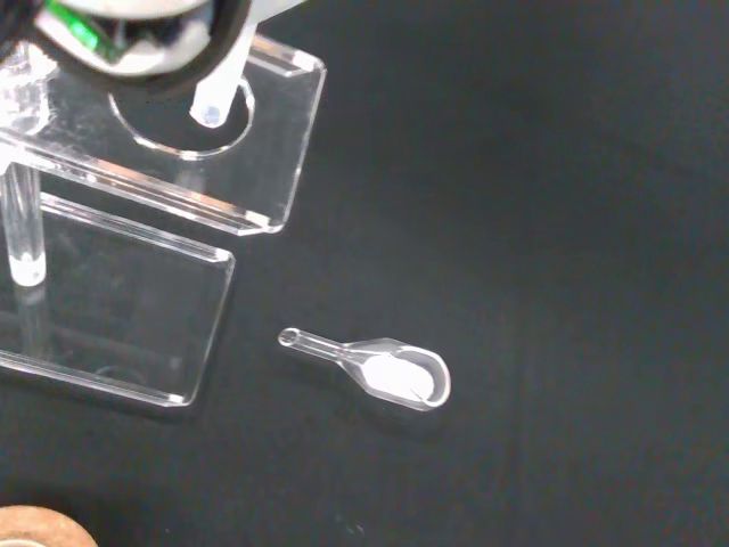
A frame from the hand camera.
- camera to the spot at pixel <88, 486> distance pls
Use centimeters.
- 34.0 cm
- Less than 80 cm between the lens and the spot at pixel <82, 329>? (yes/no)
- yes
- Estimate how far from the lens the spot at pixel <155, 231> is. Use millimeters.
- 404 mm
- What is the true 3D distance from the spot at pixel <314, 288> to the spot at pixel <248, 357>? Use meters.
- 0.061 m
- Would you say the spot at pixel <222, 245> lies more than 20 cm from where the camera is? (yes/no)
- yes
